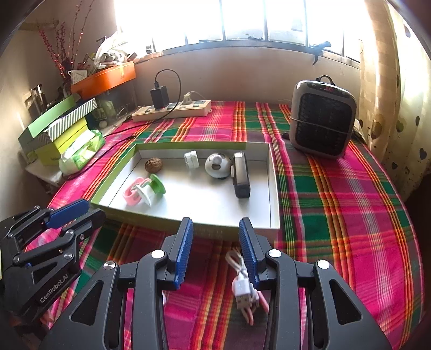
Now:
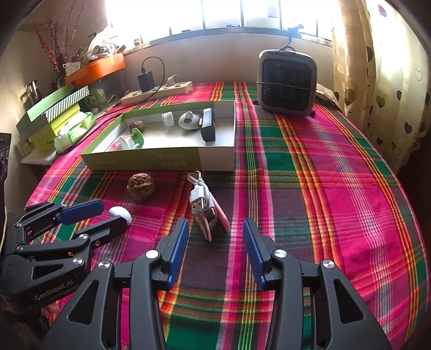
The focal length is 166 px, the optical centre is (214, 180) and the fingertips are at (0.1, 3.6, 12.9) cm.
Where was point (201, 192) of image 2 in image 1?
[247, 286]
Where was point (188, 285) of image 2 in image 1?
out of view
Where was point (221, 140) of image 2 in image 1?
[255, 197]
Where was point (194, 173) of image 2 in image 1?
[235, 256]
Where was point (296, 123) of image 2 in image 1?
[329, 169]
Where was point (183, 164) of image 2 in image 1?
[219, 237]
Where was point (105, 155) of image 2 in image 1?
[121, 212]
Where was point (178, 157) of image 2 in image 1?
[215, 232]
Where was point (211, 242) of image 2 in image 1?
[252, 326]
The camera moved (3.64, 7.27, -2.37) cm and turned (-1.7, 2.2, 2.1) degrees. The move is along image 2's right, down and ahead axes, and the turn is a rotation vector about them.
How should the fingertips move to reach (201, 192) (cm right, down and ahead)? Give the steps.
Same point in image 1: (247, 286)
Lens distortion: too large to triangulate
Depth ≈ 14.1 cm
Right of the camera = (x − centre x) × depth / focal length = (201 − 214) × 14.1 / 166 = -1.1 cm
Down from the camera = (y − centre y) × depth / focal length = (192 − 180) × 14.1 / 166 = 1.0 cm
From the fingertips = (right, down, depth) − fingertips = (-1.1, 1.0, 14.1) − (0.1, 3.6, 12.9) = (-1.2, -2.6, 1.2) cm
Between the fingers? no
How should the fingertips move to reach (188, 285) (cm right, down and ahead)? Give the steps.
Same point in image 1: out of view, so can't triangulate
Depth ≈ 11.1 cm
Right of the camera ≈ -2.0 cm
Down from the camera ≈ 8.3 cm
From the fingertips = (right, down, depth) − fingertips = (-2.0, 8.3, 11.1) − (0.1, 3.6, 12.9) = (-2.1, 4.7, -1.8) cm
Between the fingers? no
